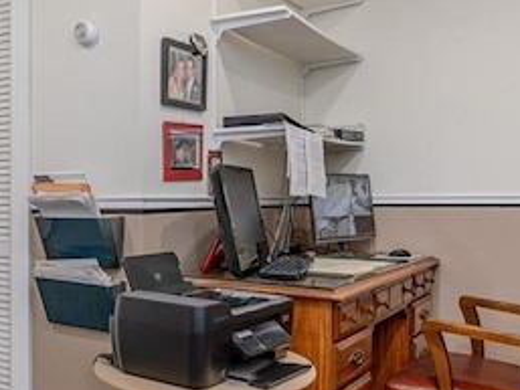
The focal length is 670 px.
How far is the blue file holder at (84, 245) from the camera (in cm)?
253.1
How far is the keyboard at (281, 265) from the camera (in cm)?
251.1
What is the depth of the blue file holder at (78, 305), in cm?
255.7
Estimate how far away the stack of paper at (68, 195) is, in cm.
257.0
